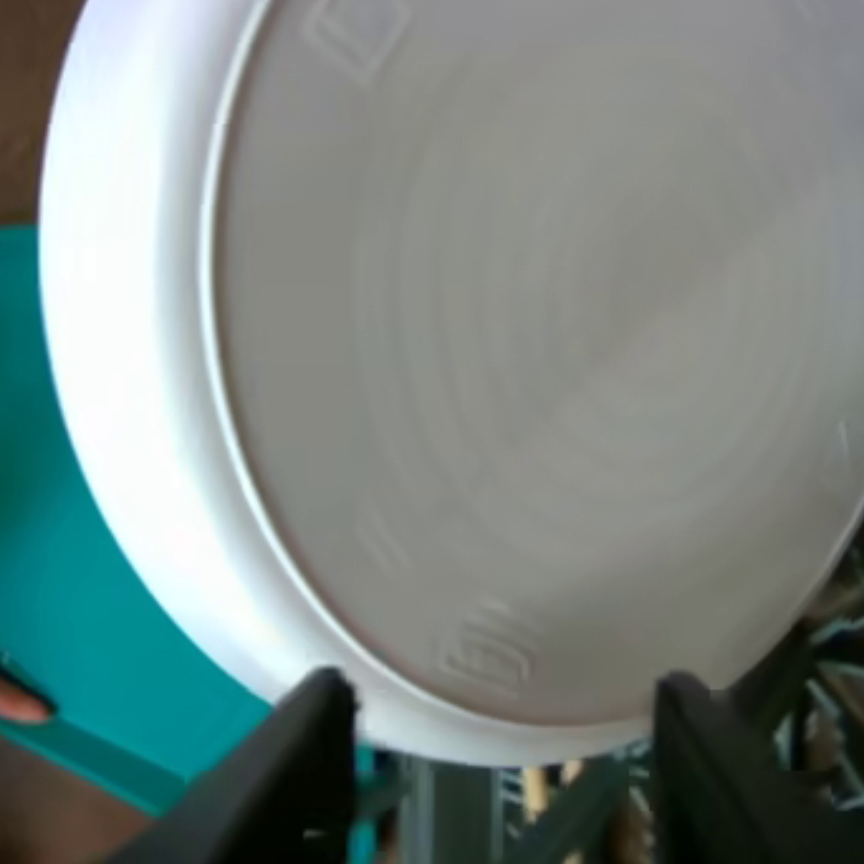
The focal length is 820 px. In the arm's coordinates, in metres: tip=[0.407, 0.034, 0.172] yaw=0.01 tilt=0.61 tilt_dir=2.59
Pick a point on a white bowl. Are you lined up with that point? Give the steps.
White bowl: pixel (483, 210)
Going straight down, the gripper lands at: (677, 572)
Error right in the picture ≈ -0.017 m
Error up in the picture ≈ 0.060 m
Picture right, in the arm's axes = (cos(yaw), sin(yaw)) = (cos(0.01), sin(0.01)) = (1.000, 0.010)
Picture up, in the arm's axes = (-sin(yaw), cos(yaw)) = (-0.010, 1.000)
Move = error right × picture right + error up × picture up = -0.017 × (1.000, 0.010) + 0.060 × (-0.010, 1.000) = (-0.018, 0.060) m
Goal = tip + move = (0.407, 0.034) + (-0.018, 0.060) = (0.389, 0.094) m
Distance to move = √((-0.018)² + 0.060²) = 0.063 m
Lined up (within 0.02 m)? 0.063 ≥ 0.02, so no
